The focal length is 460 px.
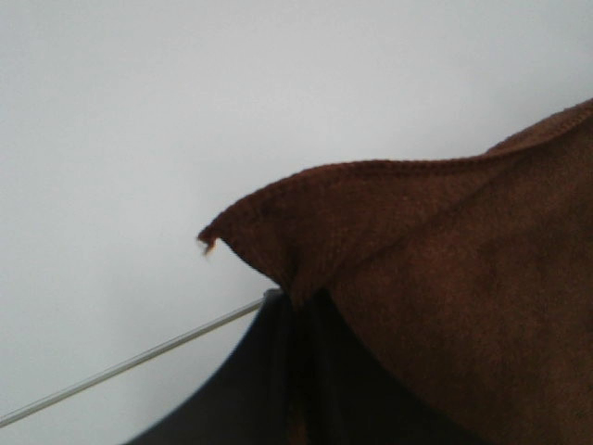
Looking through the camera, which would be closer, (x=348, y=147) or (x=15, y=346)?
(x=15, y=346)

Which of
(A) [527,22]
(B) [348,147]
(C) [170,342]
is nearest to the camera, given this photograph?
(C) [170,342]

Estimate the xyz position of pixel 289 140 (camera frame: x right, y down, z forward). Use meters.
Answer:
(-0.003, -0.041, 0.301)

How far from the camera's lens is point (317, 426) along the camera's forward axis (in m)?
0.083

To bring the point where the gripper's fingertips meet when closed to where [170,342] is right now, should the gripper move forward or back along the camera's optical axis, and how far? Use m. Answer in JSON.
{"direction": "forward", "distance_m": 0.109}

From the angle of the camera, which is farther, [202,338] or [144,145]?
[144,145]

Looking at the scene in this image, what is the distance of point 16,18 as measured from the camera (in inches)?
16.68

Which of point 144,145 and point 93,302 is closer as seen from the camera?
point 93,302

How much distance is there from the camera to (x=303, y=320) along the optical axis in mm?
104

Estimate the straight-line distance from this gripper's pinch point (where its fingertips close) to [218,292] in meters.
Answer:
0.130

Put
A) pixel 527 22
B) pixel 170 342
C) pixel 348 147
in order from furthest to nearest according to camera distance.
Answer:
pixel 527 22, pixel 348 147, pixel 170 342

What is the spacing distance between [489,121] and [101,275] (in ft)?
0.832

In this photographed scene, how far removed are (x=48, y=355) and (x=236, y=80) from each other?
21.7 cm

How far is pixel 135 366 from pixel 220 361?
0.138 ft

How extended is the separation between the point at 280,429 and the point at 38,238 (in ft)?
0.854

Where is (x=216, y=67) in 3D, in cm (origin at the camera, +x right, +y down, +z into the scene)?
(-6.0, -10.4, 35.4)

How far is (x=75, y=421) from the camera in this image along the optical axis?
21.3 cm

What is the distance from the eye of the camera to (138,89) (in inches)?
13.65

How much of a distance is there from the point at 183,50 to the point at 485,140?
9.47 inches

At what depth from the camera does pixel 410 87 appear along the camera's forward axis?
0.320 m

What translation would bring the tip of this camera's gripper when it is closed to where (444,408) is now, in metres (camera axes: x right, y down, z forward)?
(0.060, 0.050, 0.063)

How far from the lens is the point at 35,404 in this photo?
0.718 ft

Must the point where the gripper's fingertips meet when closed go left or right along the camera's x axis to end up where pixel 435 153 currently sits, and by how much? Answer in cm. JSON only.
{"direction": "right", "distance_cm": 8.7}

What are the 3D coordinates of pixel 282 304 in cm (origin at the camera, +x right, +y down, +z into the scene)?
(-0.3, 2.4, 10.6)

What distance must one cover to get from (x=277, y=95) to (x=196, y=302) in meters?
0.161

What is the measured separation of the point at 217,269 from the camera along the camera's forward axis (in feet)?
0.824

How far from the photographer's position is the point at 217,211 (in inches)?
10.77
